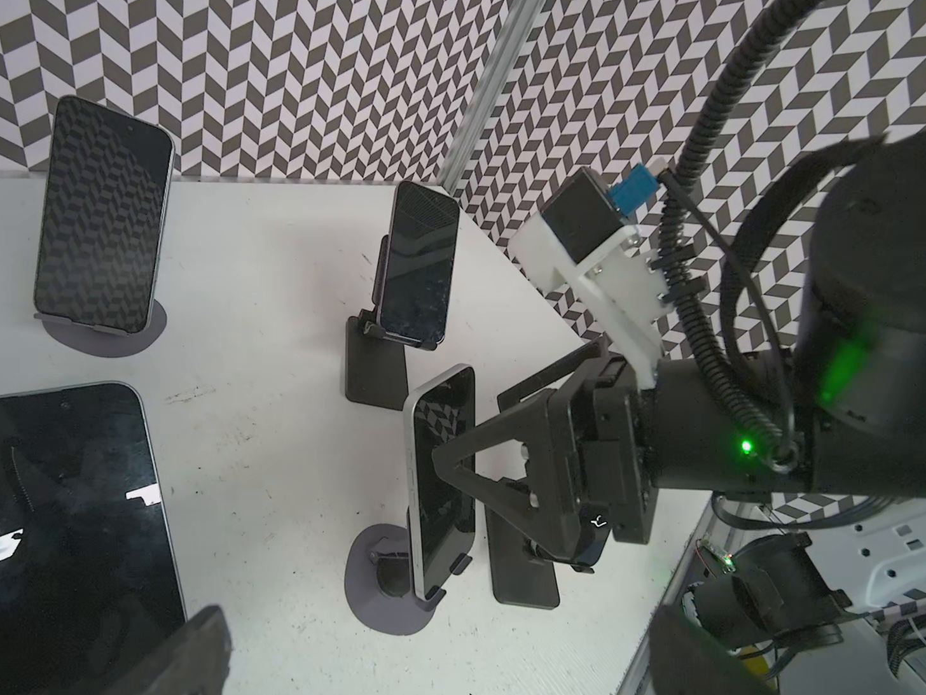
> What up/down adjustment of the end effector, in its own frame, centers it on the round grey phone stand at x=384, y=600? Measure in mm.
224 millimeters down
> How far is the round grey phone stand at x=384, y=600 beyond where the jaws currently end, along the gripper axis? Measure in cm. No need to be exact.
17 centimeters
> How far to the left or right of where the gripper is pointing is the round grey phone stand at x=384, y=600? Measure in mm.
28 millimeters left
